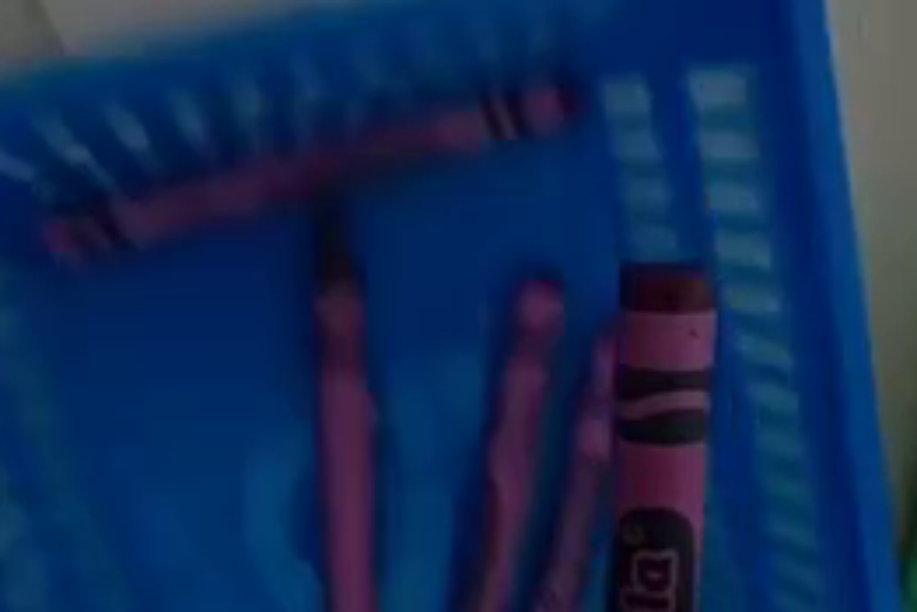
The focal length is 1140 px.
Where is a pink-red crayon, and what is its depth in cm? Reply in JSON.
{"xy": [267, 183], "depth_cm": 16.4}
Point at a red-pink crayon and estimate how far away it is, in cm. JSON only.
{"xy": [663, 379], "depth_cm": 9.8}
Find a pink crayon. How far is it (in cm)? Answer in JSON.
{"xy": [344, 393], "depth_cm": 17.4}
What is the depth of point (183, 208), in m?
0.16
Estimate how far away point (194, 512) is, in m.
0.17
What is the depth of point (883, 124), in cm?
19.2
